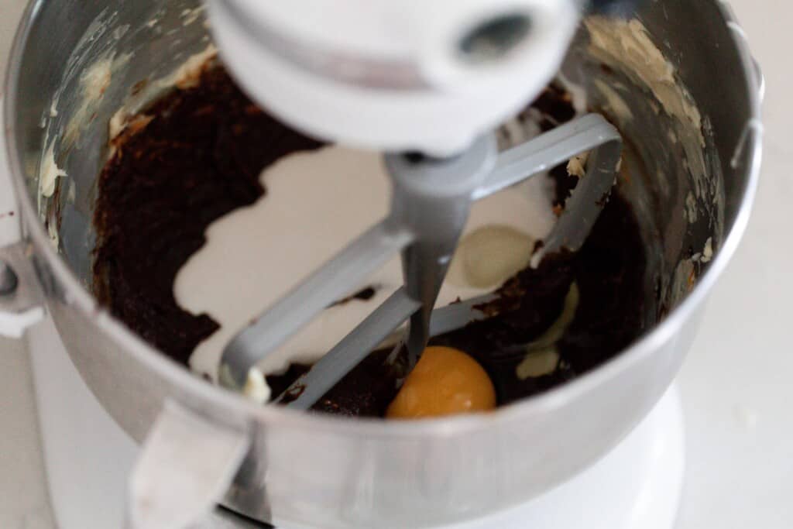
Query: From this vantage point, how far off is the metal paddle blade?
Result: That's 41.7 centimeters.
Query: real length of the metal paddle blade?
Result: Around 13.7 centimeters, longest side.
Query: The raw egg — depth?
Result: Around 48.0 centimeters.
